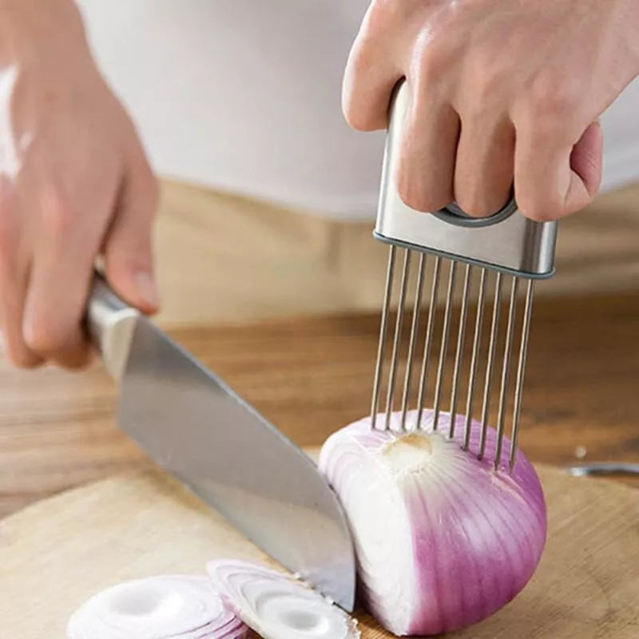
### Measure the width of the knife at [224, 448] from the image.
To fit around the knife at [224, 448], the fingers should spread 0.046 m.

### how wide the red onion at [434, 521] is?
For the red onion at [434, 521], the width is 0.095 m.

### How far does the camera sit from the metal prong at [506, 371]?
The camera is separated from the metal prong at [506, 371] by 0.770 m.

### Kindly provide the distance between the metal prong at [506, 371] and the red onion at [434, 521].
Taking depth into account, the metal prong at [506, 371] and the red onion at [434, 521] are 0.066 m apart.

